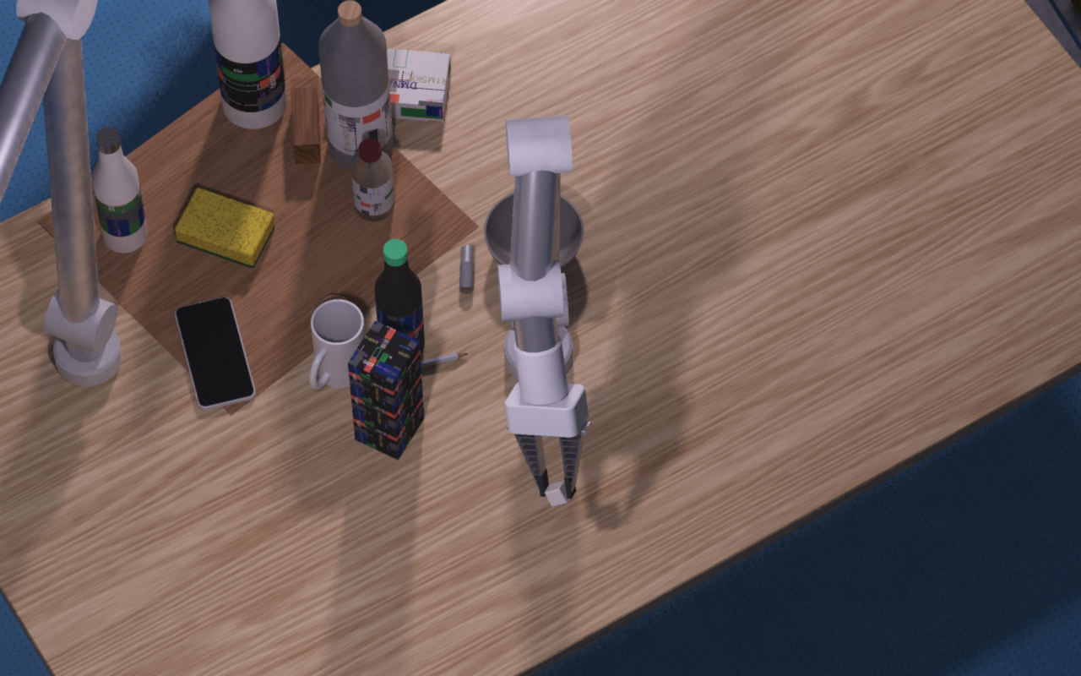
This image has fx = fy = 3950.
Please estimate how far the sponge at [225, 227] lies from point [335, 380]. Roughly is fine. 1 ft
depth of the bottle at [399, 293]
Roughly is fine. 16 ft
I want to know how far the mug at [334, 342] is from the camera. Roughly is fine. 17 ft
what's the real distance point [209, 197] to the mug at [334, 342]
Roughly is fine. 1 ft
Please report the distance between the lens and the sponge at [225, 227]. Roughly is fine. 17 ft
